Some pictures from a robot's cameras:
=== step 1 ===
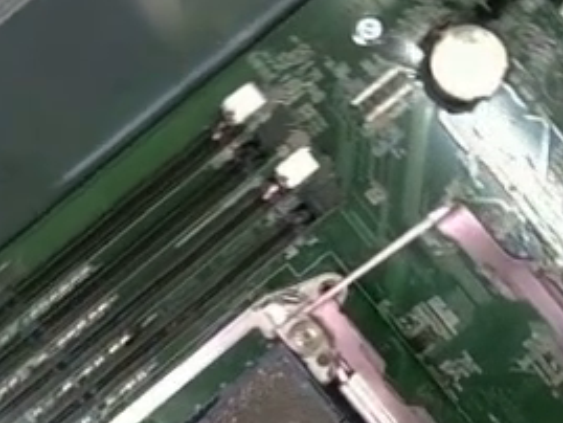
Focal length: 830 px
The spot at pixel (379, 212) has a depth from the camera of 22.2 centimeters.
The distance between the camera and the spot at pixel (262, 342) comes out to 21.6 centimeters.
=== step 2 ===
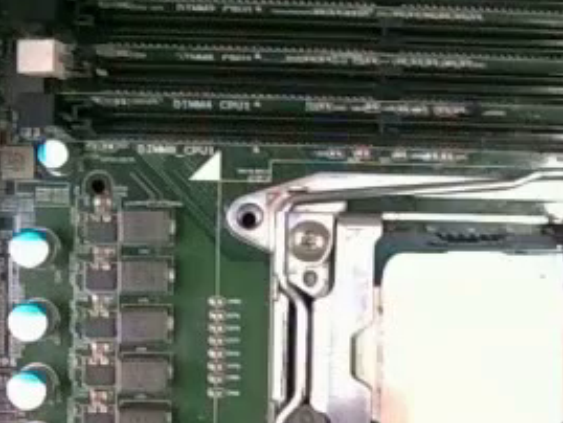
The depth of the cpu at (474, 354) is 17.3 centimeters.
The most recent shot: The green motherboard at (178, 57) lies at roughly 18.0 centimeters from the camera.
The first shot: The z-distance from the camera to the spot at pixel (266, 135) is 20.4 centimeters.
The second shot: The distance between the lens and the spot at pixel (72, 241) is 17.8 centimeters.
